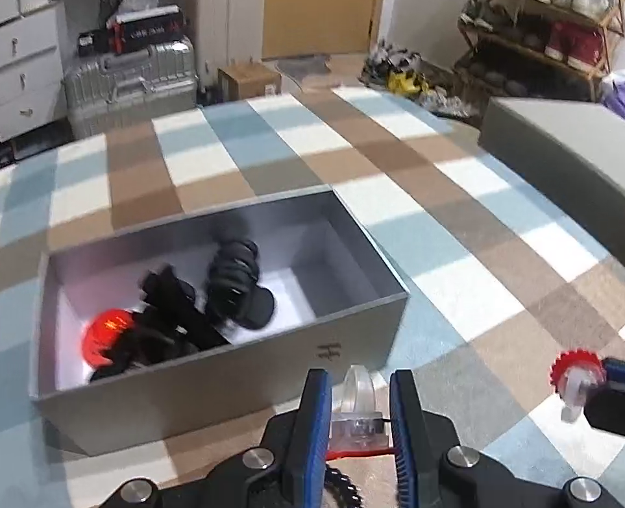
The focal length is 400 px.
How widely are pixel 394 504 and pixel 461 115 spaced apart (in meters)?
1.46

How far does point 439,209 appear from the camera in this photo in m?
0.34

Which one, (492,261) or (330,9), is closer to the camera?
(492,261)

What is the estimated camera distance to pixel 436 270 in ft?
0.93

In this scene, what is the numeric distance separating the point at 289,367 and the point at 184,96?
1.34 meters

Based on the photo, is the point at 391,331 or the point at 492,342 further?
the point at 492,342

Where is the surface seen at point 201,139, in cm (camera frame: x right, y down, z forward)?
(-12.5, -12.8, 42.0)

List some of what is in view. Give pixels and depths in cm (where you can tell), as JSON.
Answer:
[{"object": "red-topped ring", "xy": [575, 377]}, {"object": "checked worktop", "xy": [489, 244], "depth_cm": 31.0}, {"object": "clear ring", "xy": [359, 412]}]

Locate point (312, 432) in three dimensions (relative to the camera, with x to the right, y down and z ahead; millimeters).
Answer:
(-1, 40, 84)

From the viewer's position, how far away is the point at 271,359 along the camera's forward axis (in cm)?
17.0

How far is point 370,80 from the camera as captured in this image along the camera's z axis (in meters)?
1.74

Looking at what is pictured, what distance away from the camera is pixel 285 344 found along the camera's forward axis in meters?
0.17

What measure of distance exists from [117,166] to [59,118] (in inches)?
51.27

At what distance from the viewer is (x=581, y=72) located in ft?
3.34

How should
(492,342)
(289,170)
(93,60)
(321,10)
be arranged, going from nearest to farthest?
(492,342)
(289,170)
(93,60)
(321,10)

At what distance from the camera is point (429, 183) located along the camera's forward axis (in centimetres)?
37.3

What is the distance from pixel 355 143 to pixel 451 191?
0.394 ft

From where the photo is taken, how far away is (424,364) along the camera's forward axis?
22.4cm
